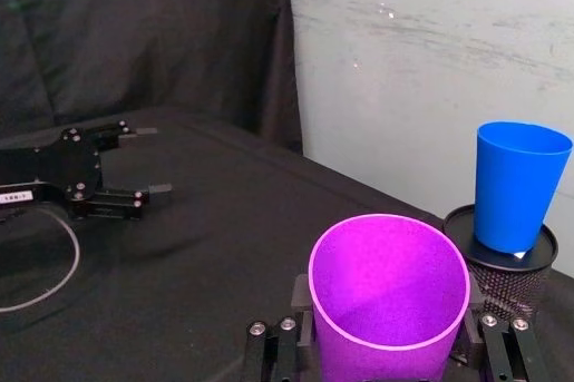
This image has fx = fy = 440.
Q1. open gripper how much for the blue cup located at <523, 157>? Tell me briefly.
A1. Looks like 51 millimetres.

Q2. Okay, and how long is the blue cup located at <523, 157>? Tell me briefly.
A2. Looks like 98 millimetres.

